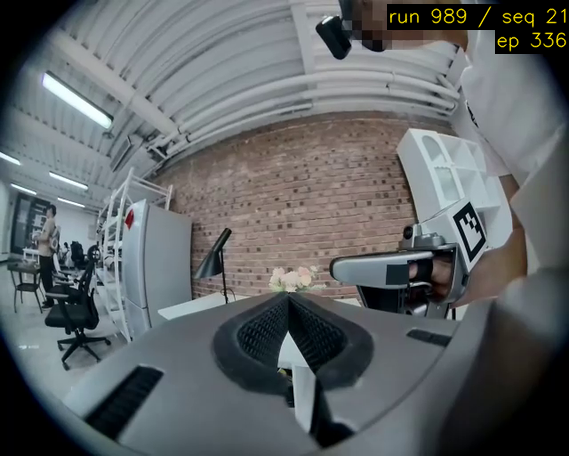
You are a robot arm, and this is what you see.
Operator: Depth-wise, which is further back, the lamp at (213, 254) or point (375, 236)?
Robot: point (375, 236)
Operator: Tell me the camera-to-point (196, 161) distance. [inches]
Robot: 61.2
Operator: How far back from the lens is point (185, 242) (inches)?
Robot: 45.8
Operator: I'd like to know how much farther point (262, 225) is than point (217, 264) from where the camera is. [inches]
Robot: 21.1
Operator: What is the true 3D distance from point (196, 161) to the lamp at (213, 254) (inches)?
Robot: 65.1
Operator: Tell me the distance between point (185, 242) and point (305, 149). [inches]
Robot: 58.8
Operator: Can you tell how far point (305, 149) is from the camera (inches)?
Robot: 46.2
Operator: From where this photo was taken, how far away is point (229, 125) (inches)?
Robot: 49.3
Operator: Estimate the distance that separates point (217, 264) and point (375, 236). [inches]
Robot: 42.2
